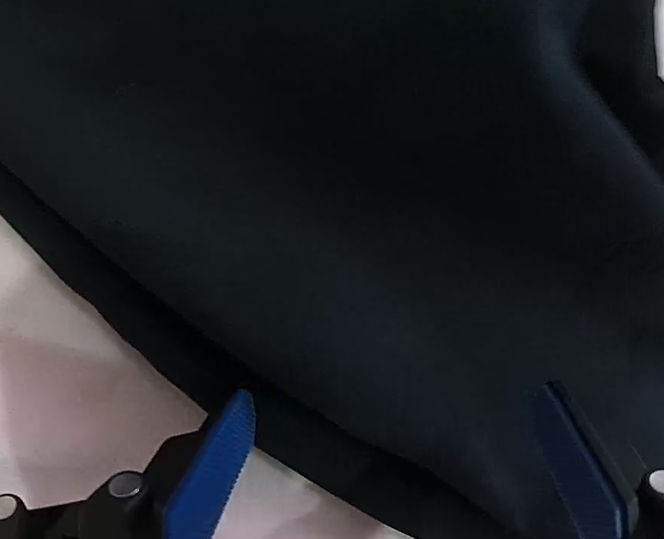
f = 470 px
(1) The spot at pixel (471, 401) — depth?
Solution: 14.2 cm.
(2) The spot at pixel (394, 500) — depth?
Solution: 14.9 cm.
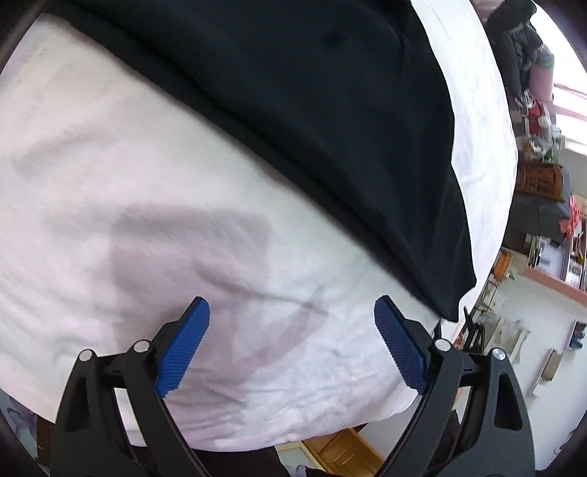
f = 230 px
(3) The spot at pixel (441, 250) — depth?
Solution: 26.2 cm.
(4) The spot at pixel (385, 278) — depth?
Solution: 21.3 cm.
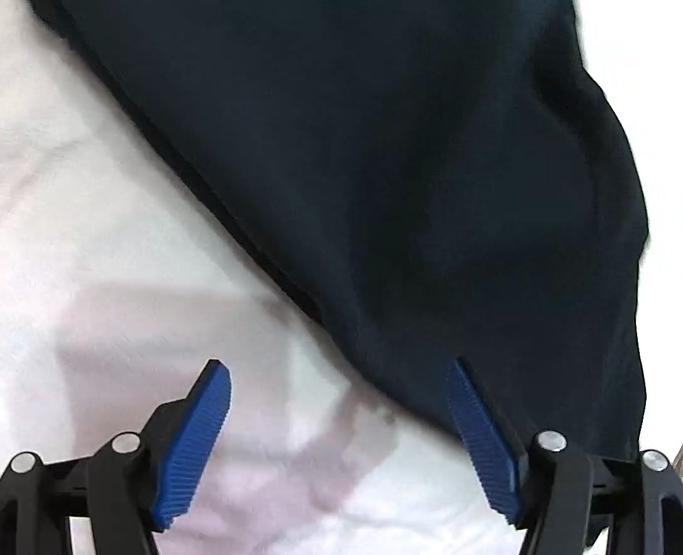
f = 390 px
(5) The spot at pixel (399, 536) — depth?
Solution: 19.0 cm.
(6) The spot at pixel (591, 22) — depth?
Solution: 19.9 cm.
